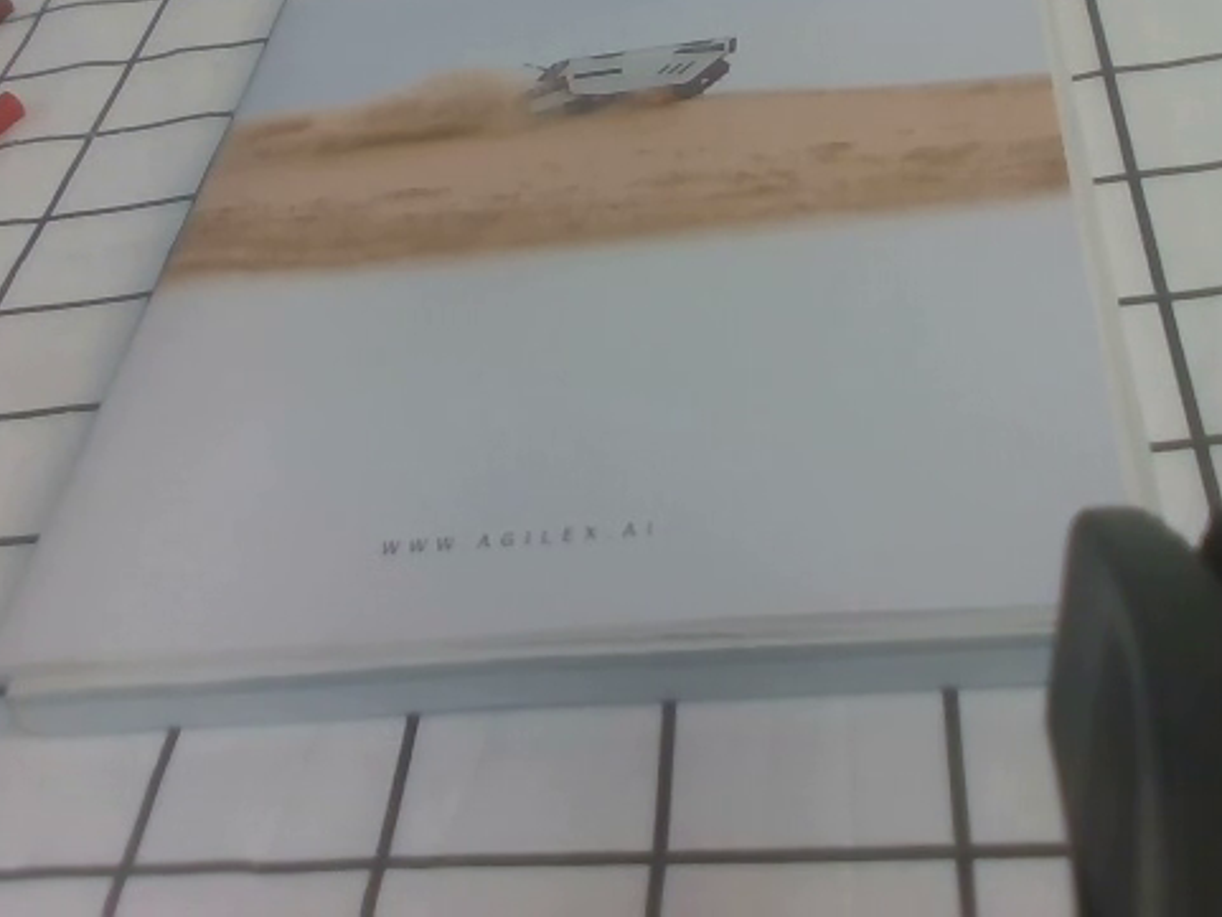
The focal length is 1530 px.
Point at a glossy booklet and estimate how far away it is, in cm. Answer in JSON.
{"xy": [636, 361], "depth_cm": 32.3}
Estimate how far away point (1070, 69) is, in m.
0.366
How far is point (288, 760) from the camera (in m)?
0.283
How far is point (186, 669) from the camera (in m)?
0.293
